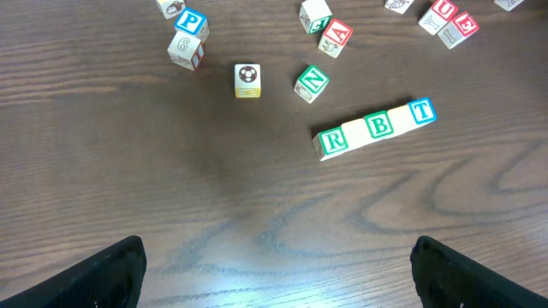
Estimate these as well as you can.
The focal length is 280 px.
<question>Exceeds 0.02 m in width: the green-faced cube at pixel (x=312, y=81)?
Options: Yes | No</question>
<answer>Yes</answer>
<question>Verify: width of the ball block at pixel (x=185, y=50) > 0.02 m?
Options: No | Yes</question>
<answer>Yes</answer>
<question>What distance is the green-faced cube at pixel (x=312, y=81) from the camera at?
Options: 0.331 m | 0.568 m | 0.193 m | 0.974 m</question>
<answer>0.331 m</answer>
